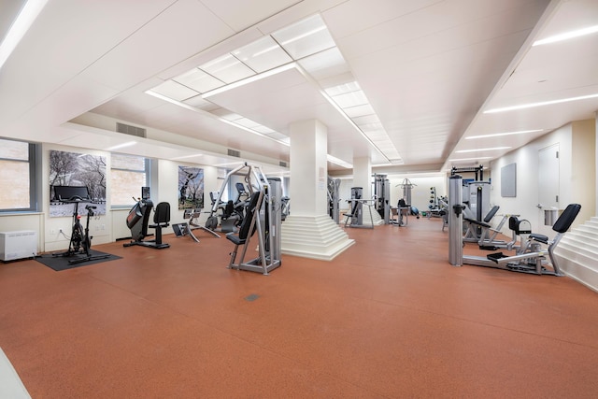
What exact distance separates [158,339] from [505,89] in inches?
196

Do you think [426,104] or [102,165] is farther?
[102,165]

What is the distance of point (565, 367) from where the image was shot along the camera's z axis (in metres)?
1.67

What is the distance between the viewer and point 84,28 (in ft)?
6.59

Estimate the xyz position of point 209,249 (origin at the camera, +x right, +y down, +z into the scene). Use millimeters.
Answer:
(-2214, 1252, 5754)

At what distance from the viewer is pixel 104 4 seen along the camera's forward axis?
69.8 inches

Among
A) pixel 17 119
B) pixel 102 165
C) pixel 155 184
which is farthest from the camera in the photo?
pixel 155 184

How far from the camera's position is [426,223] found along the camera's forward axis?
10914 mm

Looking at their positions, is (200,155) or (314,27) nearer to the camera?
(314,27)

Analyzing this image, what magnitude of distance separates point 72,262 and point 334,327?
17.3ft

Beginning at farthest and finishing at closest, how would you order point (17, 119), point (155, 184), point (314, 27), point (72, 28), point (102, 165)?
point (155, 184)
point (102, 165)
point (17, 119)
point (314, 27)
point (72, 28)

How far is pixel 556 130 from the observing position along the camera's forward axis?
4848 mm

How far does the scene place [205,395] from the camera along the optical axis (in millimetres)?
1448

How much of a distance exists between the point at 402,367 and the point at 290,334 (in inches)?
36.3

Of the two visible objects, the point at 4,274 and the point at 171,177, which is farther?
the point at 171,177

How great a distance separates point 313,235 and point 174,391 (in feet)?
12.1

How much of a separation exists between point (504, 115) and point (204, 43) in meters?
4.90

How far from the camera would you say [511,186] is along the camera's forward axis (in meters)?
7.19

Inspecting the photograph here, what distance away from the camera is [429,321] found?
7.52ft

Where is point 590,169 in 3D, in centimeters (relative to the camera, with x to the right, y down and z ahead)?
(533, -55, 423)

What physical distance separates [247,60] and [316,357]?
140 inches

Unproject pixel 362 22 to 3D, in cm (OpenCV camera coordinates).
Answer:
(64, -179, 235)

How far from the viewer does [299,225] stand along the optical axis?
208 inches
